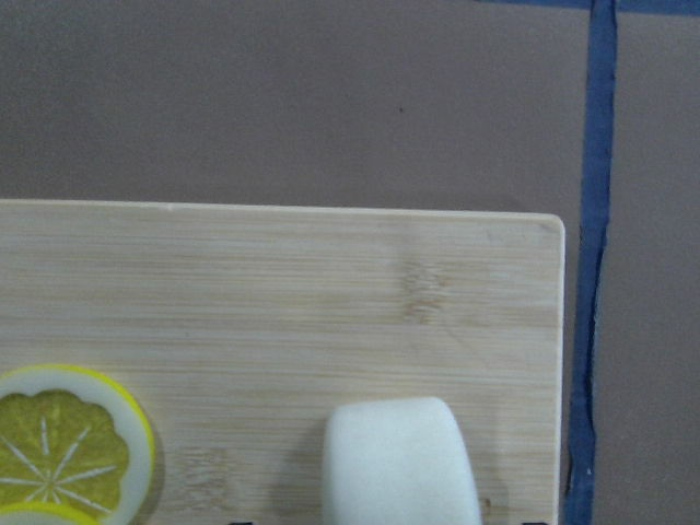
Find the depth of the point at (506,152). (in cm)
16.9 centimeters
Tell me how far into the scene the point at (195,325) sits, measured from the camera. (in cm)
15.1 centimeters
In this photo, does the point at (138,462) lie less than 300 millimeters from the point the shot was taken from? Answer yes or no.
Yes
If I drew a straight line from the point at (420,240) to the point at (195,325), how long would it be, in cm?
7.2 centimeters
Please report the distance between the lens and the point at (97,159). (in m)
0.166 meters
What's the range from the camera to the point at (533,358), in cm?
15.3 centimeters
